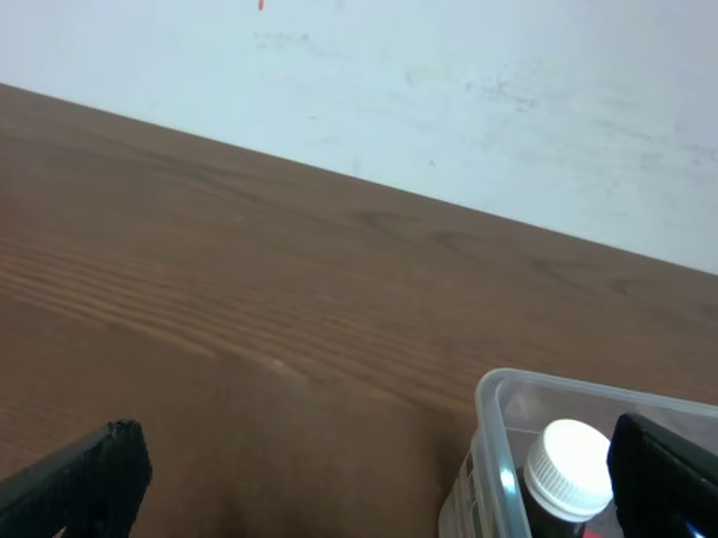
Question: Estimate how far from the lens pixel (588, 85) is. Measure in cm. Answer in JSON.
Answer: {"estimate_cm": 51.2}

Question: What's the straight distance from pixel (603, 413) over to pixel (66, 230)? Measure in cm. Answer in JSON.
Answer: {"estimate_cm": 40.5}

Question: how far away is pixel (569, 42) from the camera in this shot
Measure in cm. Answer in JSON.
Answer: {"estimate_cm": 49.3}

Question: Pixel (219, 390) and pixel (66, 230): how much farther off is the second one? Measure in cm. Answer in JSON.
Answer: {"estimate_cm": 9.7}

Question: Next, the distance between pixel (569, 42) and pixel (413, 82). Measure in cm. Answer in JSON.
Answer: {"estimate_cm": 16.4}

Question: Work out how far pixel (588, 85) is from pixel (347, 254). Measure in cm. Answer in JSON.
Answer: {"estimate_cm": 31.9}

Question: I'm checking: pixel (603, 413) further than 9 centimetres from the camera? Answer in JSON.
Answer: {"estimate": true}

